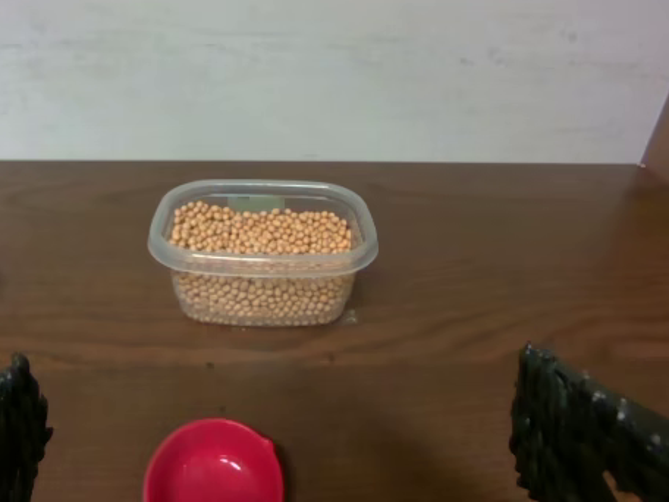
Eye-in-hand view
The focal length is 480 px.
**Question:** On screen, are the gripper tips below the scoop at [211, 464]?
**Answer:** no

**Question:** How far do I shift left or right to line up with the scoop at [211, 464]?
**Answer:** left 1.1 in

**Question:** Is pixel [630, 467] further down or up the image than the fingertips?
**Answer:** down

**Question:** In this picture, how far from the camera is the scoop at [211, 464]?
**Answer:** around 9.4 in

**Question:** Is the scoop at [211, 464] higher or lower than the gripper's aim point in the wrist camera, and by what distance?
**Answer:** down 5.3 in

